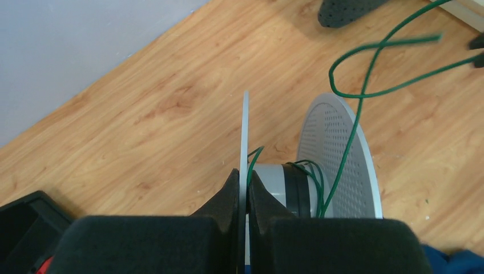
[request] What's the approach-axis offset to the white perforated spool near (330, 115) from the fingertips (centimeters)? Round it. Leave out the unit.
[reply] 5
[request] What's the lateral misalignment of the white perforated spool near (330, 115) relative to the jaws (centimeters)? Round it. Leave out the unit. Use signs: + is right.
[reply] +6
